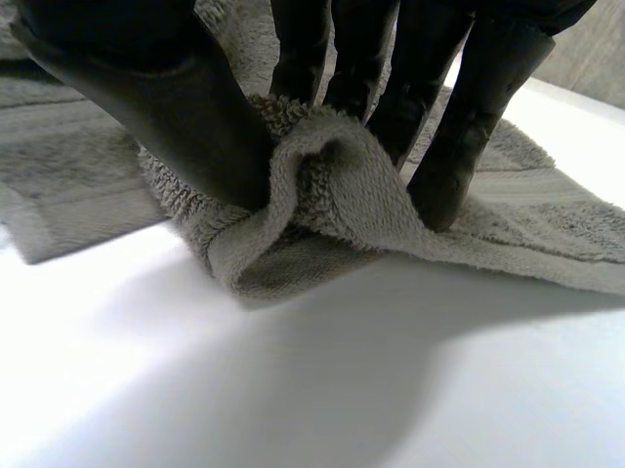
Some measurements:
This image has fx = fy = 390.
depth from camera for the surface at (236,352)
Give it in inches.
Answer: 4.7
depth from camera for the surface at (241,408)
Give it in inches.
Answer: 4.3
depth from camera for the surface at (474,393)
Give it in inches.
Answer: 4.8
depth from camera for the surface at (204,380)
Give it in inches.
Answer: 4.4
depth from camera for the surface at (184,392)
Give it in inches.
Answer: 4.3
depth from camera for the surface at (240,327)
Give it in inches.
Answer: 5.0
Find the distance between the surface at (163,412) and the camera. Give it in inches.
Answer: 4.2
how far between the surface at (204,380) and the surface at (236,352)
Give it in inches.
Answer: 0.5
